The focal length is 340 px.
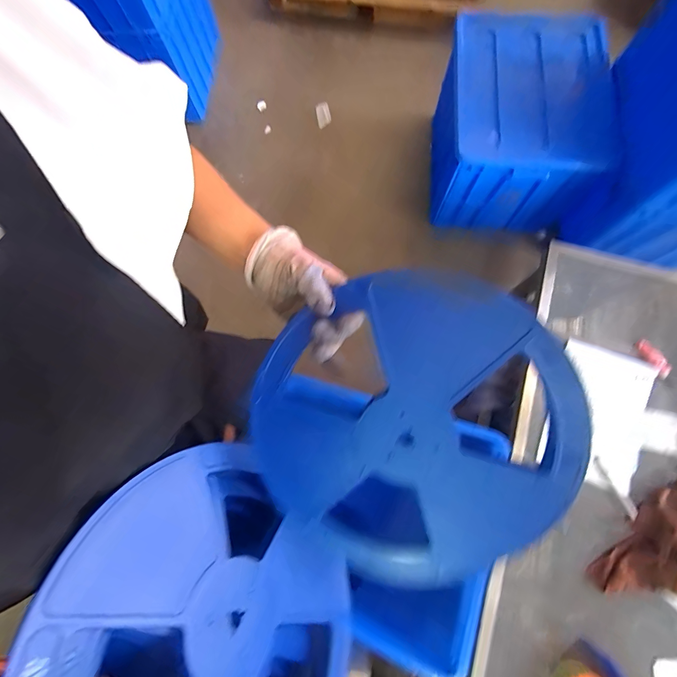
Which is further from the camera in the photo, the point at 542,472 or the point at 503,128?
the point at 503,128

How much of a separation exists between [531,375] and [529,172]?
668 millimetres

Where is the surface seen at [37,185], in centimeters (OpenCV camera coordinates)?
(-14.8, -7.5, 16.7)

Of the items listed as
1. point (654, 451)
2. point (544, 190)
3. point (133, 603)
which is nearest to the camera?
point (133, 603)

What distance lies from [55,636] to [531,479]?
0.396 m

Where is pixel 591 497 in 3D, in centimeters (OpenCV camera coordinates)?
(56.1, 35.2, 75.6)

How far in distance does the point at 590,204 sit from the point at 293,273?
120.2cm

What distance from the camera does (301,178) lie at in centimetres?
187.6

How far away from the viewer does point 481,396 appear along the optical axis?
1132mm

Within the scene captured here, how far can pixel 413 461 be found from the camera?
340 mm

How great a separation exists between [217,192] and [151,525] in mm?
330

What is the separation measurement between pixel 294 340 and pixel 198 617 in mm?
260

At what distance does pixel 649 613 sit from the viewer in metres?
0.682

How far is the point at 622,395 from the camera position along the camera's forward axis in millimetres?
789

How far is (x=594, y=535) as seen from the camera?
739mm

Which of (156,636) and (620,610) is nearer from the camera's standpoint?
(156,636)

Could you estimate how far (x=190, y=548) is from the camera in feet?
1.079

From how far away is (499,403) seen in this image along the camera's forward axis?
3.614 feet

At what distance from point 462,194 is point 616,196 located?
44.6 cm

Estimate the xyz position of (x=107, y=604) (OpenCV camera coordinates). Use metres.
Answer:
(-0.179, 0.206, 0.263)

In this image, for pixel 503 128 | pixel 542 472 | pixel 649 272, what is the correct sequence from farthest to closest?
pixel 503 128 → pixel 649 272 → pixel 542 472

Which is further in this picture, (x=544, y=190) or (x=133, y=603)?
(x=544, y=190)

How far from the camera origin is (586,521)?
2.457 ft
